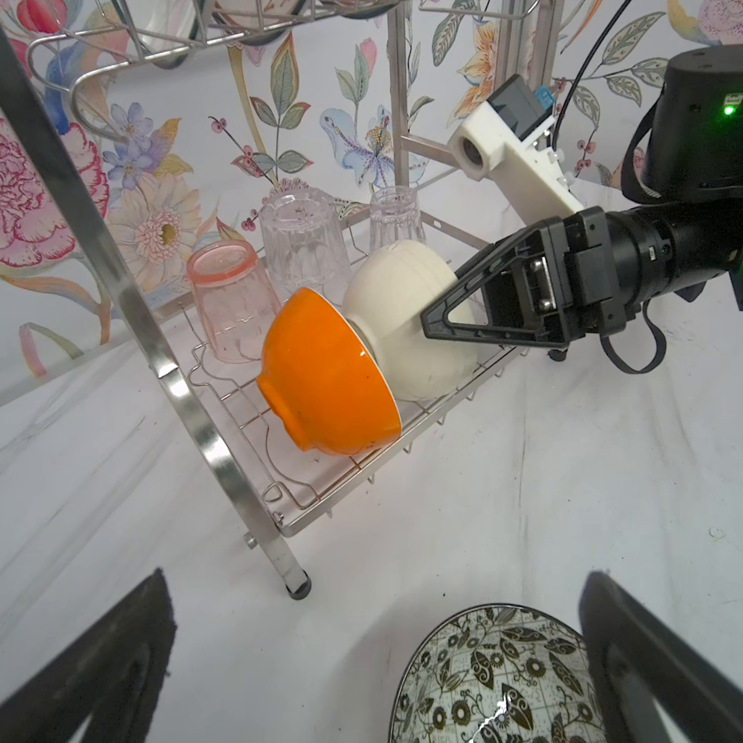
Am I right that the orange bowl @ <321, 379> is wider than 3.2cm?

Yes

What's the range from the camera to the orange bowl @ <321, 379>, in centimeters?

~24cm

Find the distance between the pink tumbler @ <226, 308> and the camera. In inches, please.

~13in

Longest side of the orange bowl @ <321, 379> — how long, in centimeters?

~10cm

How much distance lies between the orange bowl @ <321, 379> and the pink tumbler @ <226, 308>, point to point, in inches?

~6in

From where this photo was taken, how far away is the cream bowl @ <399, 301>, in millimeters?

~273mm

